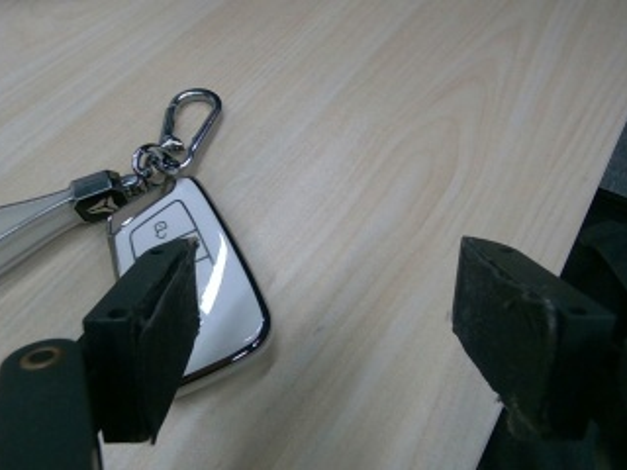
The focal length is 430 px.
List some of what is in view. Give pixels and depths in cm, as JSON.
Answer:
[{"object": "carabiner", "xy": [192, 112], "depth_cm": 17.7}, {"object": "white key fob", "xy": [232, 294], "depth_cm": 12.7}]

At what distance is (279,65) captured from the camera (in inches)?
7.59

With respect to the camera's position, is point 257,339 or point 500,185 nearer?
point 257,339

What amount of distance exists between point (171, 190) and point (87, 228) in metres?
0.036

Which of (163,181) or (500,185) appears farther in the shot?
(500,185)

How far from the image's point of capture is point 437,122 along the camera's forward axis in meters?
0.183

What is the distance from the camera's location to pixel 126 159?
16.4cm

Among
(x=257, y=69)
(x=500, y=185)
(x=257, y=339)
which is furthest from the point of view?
(x=257, y=69)

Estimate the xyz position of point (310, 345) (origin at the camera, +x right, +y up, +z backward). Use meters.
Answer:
(-0.001, -0.035, -0.135)

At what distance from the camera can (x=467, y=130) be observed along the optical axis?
0.596ft

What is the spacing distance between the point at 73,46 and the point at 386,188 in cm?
15.8

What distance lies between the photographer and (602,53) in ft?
0.689

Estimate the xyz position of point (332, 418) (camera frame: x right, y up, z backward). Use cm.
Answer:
(0.5, -5.4, -12.6)

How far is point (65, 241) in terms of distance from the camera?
0.146 meters

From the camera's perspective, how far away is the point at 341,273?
148 mm

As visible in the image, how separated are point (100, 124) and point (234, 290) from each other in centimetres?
9.9

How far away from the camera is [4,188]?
0.154 meters
